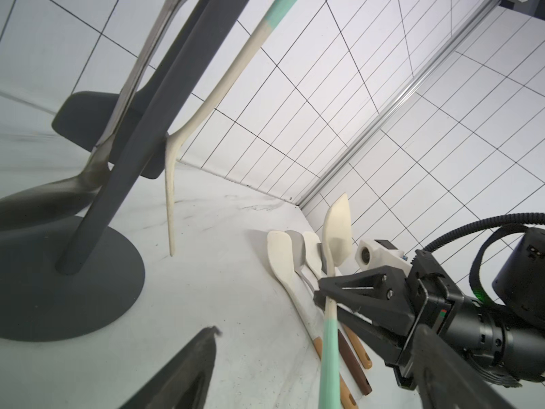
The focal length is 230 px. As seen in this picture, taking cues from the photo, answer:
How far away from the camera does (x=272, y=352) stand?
35.7cm

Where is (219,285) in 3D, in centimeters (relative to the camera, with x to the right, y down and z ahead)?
(-8.0, 12.1, 38.0)

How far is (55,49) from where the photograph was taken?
38.4cm

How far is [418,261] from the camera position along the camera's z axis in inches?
7.78

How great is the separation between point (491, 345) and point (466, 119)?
72.0 cm

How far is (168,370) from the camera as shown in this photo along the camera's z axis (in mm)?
75

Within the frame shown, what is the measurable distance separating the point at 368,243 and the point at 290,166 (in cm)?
53.3

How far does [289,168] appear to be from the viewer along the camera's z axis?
790mm

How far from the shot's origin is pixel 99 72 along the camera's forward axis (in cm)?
42.0

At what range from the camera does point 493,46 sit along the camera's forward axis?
0.612 m

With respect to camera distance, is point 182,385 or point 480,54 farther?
point 480,54

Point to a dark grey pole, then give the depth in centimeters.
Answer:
(145, 141), 20.7 centimeters

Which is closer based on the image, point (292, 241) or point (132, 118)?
point (132, 118)

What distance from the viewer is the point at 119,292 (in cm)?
27.9

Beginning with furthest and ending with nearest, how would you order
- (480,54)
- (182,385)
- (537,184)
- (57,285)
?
(480,54), (537,184), (57,285), (182,385)

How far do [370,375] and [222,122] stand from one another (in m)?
0.638

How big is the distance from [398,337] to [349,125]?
71.9 centimetres

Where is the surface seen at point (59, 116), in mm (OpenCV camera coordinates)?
(-184, -73, 232)
